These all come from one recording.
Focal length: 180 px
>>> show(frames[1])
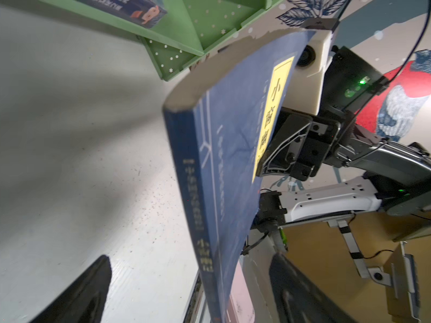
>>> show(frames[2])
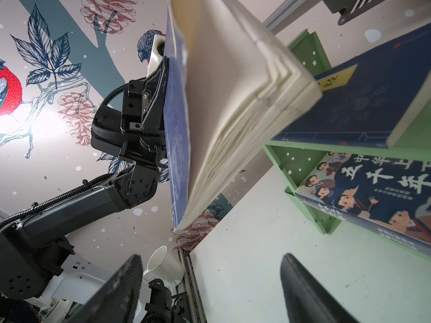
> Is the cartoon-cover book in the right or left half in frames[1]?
left
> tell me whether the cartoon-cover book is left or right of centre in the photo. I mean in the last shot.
right
